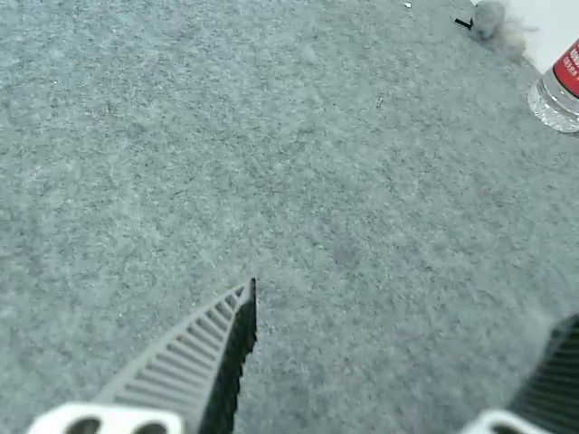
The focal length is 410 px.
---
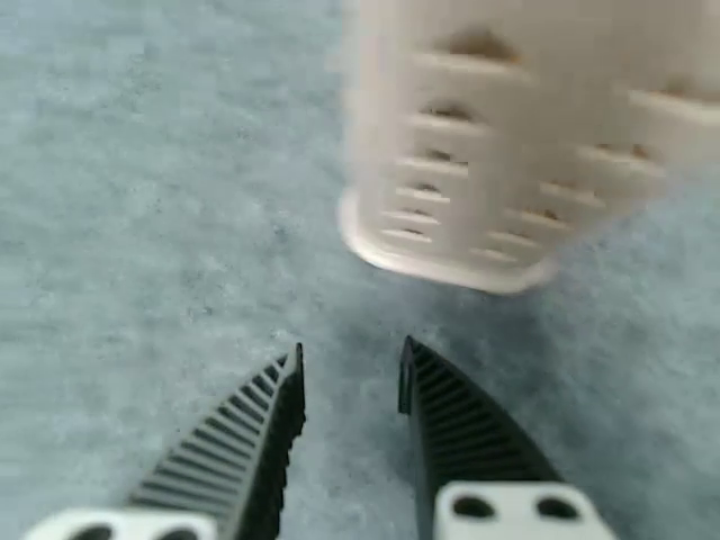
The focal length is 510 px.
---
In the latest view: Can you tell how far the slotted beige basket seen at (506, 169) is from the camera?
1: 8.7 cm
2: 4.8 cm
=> 1
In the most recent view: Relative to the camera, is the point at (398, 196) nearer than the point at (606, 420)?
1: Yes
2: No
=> 1
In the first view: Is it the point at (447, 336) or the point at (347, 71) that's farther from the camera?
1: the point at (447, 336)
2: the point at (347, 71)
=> 2
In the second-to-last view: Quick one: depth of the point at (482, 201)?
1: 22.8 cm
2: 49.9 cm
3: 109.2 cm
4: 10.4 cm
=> 1
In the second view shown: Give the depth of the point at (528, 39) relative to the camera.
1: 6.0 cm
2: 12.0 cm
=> 1
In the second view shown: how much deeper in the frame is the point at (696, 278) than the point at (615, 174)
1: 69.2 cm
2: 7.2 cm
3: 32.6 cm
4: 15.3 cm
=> 2
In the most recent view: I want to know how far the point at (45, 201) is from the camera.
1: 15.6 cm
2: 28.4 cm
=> 1
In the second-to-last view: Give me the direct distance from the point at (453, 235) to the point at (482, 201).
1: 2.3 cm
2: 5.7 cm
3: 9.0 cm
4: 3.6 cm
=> 4
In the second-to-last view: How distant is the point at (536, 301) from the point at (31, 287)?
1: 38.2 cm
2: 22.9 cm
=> 2
